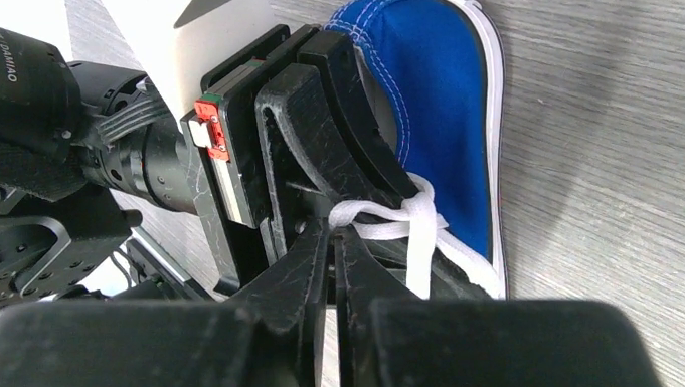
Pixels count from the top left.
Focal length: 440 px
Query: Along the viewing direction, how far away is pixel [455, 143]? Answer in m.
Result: 0.186
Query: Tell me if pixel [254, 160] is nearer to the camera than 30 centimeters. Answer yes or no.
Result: yes
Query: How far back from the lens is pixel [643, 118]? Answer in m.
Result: 0.166
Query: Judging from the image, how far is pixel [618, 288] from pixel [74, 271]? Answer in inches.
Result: 10.2
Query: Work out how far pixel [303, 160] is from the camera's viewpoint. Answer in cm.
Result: 13.2
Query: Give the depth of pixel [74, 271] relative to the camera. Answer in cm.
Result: 22.1
